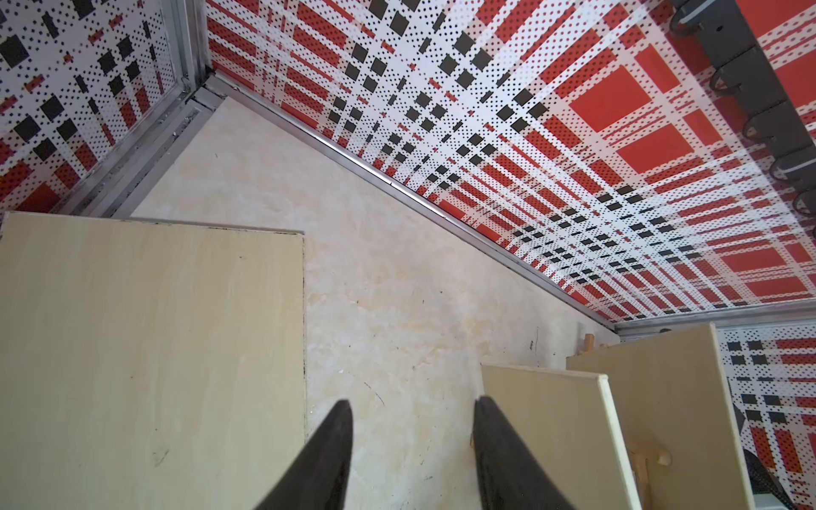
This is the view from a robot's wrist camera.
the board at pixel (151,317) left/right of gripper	left
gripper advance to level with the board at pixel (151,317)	0.21 meters
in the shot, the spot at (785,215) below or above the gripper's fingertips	above
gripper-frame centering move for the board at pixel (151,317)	0.31 meters to the left; 0.13 meters down
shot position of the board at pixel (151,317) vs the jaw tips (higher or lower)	higher
